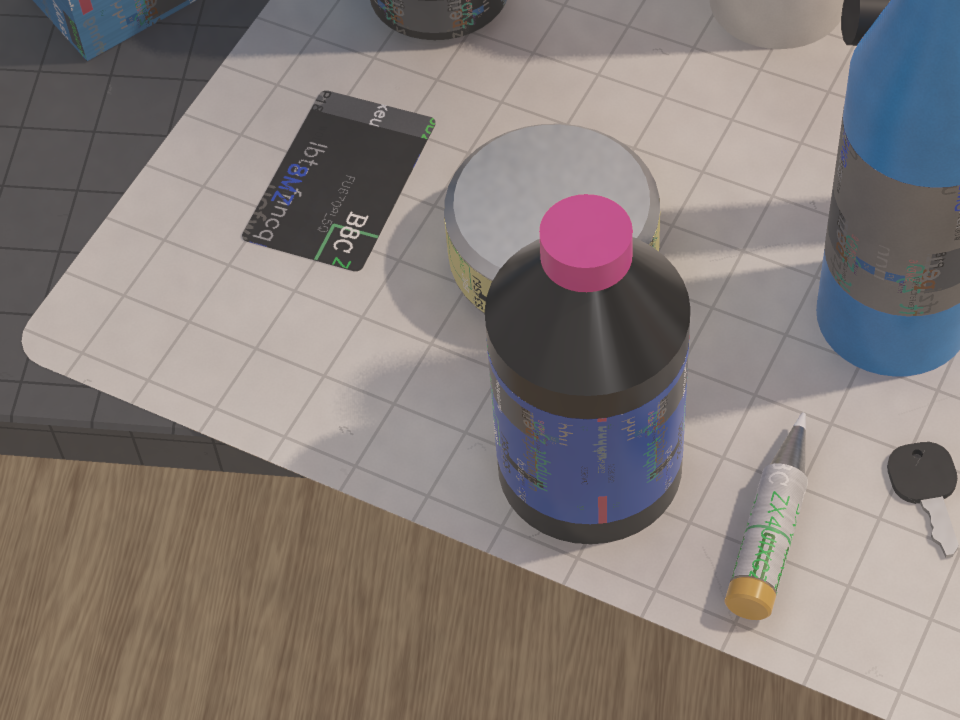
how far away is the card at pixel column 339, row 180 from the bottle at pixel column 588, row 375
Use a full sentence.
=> The real-world distance between the bottle at pixel column 588, row 375 and the card at pixel column 339, row 180 is approximately 8.8 inches.
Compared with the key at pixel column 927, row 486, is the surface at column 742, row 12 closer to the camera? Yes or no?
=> no
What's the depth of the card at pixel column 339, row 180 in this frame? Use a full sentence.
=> The card at pixel column 339, row 180 appears at a camera distance of 34.1 inches.
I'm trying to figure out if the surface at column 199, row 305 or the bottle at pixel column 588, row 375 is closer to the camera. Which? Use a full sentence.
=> For the surface at column 199, row 305 versus the bottle at pixel column 588, row 375, closer to the camera is the bottle at pixel column 588, row 375.
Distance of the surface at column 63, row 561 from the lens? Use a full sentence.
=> The z-distance from the camera to the surface at column 63, row 561 is 58.7 inches.
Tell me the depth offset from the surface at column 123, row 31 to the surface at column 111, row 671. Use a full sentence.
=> The range offset of the surface at column 111, row 671 beyond the surface at column 123, row 31 is 20.6 inches.
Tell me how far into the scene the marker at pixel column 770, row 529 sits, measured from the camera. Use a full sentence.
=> From the viewpoint of this photo, the marker at pixel column 770, row 529 is 29.3 inches away.
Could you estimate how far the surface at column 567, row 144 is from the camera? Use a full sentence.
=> The distance from the camera to the surface at column 567, row 144 is 32.6 inches.
